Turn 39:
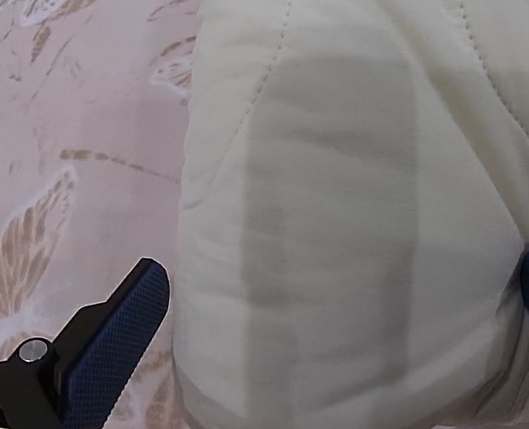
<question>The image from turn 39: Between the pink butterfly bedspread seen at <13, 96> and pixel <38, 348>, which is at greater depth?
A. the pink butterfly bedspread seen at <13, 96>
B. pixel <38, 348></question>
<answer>A. the pink butterfly bedspread seen at <13, 96></answer>
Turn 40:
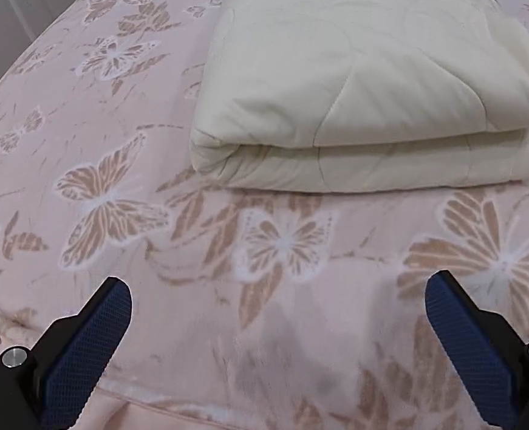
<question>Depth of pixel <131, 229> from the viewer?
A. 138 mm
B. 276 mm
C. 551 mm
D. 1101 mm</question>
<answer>B. 276 mm</answer>
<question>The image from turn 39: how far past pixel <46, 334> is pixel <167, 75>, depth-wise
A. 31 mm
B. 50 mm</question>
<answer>A. 31 mm</answer>
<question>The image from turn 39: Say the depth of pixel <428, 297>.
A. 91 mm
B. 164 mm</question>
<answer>A. 91 mm</answer>
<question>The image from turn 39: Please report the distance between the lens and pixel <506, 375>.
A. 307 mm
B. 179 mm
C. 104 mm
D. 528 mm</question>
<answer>C. 104 mm</answer>
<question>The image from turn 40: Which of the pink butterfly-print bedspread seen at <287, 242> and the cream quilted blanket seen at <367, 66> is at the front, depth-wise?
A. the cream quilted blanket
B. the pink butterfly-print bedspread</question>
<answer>A. the cream quilted blanket</answer>
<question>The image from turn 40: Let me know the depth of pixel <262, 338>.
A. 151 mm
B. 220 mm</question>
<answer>B. 220 mm</answer>
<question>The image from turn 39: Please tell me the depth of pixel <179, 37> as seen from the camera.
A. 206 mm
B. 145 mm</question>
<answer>A. 206 mm</answer>
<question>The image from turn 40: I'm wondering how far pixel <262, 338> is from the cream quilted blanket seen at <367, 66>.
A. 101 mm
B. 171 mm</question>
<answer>B. 171 mm</answer>
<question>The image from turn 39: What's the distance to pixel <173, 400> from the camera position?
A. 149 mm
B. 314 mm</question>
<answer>A. 149 mm</answer>
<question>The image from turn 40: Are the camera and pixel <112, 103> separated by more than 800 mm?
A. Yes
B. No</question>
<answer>B. No</answer>
